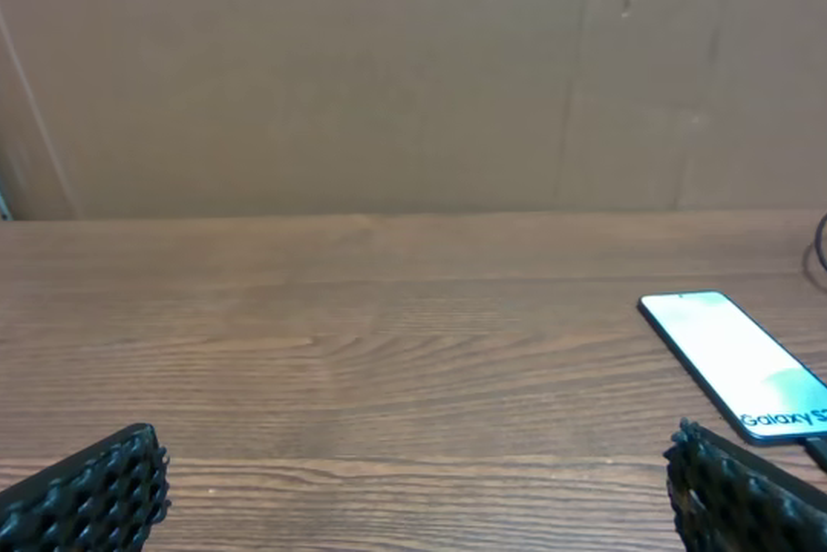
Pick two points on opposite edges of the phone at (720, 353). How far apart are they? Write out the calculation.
True size ≈ 15.1 cm
Edge pixels: (655, 295), (814, 436)
Apparent size = √((814 - 655)² + (436 - 295)²) = 213 px
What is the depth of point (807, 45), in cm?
51.0
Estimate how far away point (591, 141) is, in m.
0.57
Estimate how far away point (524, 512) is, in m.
0.27
